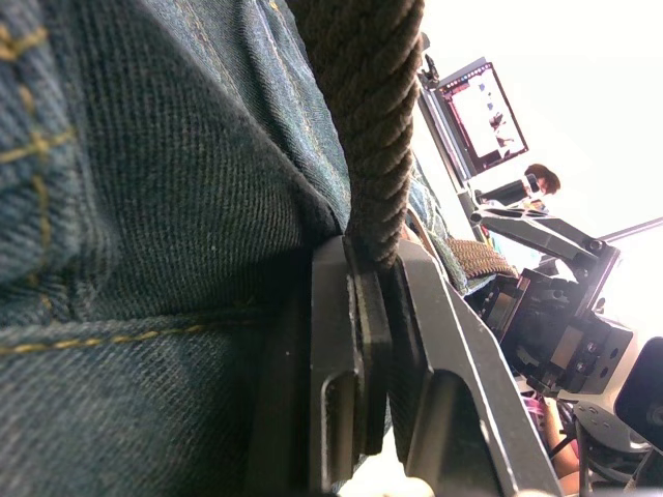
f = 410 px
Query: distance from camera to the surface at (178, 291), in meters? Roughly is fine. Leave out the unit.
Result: 0.07
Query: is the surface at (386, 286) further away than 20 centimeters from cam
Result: no
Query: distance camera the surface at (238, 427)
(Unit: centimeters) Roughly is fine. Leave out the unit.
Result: 8
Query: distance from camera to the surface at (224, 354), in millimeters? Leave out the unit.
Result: 77
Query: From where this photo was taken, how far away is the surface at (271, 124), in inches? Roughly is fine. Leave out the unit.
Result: 5
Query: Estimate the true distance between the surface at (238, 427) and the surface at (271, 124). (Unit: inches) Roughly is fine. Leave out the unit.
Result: 4
